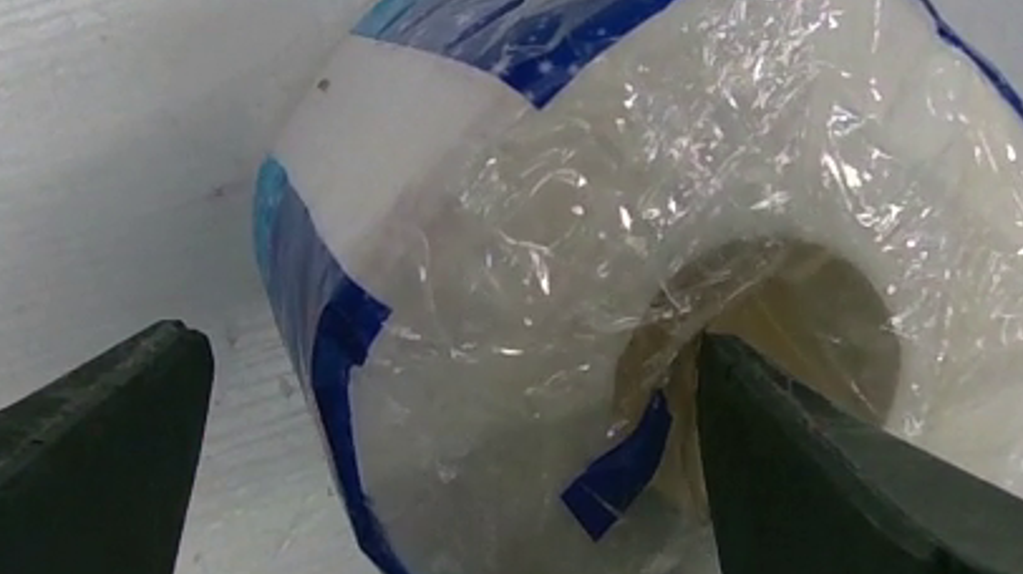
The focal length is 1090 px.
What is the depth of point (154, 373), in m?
0.127
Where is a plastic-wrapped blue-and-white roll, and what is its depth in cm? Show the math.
Pixel: (626, 149)
Opposite edges: (360, 541), (963, 45)
Size in the image = sqrt((963 - 360)^2 + (541 - 45)^2) = 781 px
Real size: about 9.4 cm
Distance = focal length * real size / size in the image = 1090 * 9.4 / 781 = 13.1 cm
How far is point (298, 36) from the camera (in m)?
0.221
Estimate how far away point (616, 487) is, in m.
0.131
